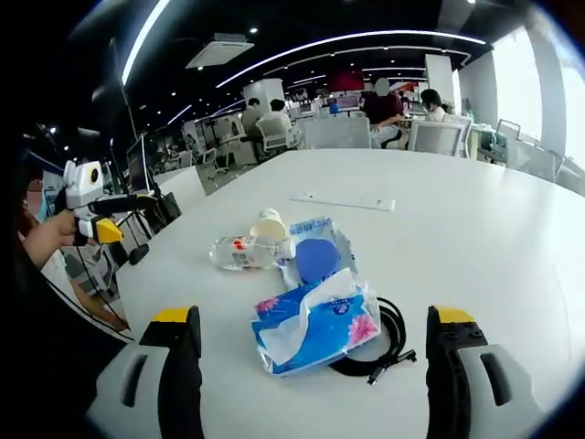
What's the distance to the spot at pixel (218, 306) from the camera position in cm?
29 cm
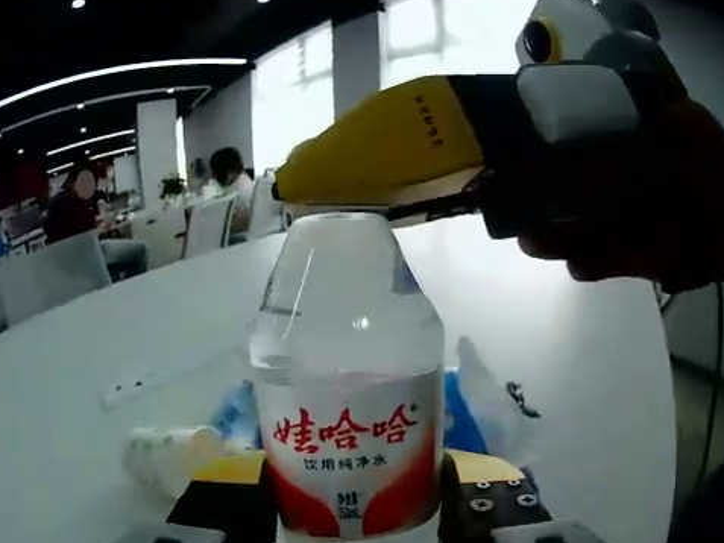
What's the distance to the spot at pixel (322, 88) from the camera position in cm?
289 cm
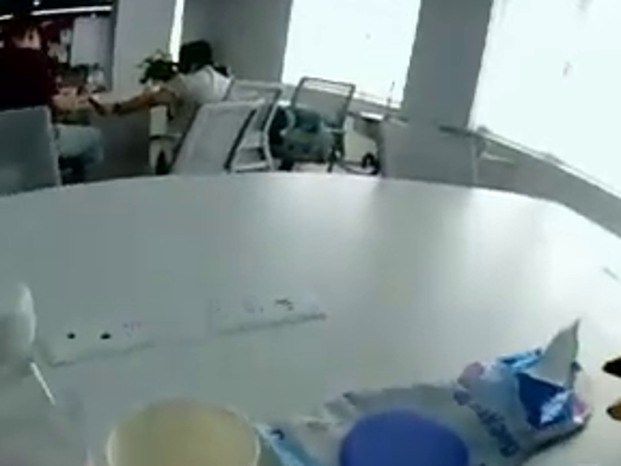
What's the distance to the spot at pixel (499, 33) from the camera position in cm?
244 cm
